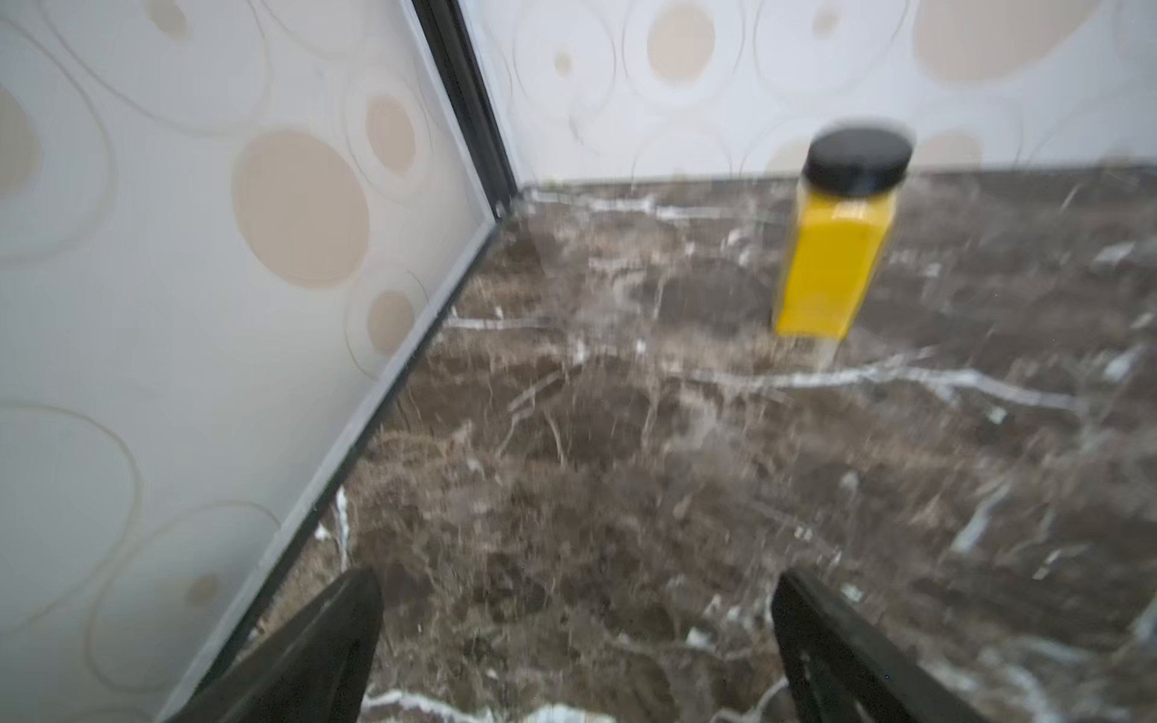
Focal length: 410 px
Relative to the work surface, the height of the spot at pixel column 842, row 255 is 0.06 meters.
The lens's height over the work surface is 0.22 meters.
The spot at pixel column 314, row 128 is 0.14 meters above the work surface.
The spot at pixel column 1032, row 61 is 0.05 meters above the work surface.
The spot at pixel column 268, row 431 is 0.02 meters above the work surface.
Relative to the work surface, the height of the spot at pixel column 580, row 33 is 0.11 meters.
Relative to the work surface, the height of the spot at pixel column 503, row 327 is 0.00 meters.
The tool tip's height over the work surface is 0.11 meters.
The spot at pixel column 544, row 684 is 0.00 meters above the work surface.
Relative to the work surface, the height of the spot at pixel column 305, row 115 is 0.14 meters.
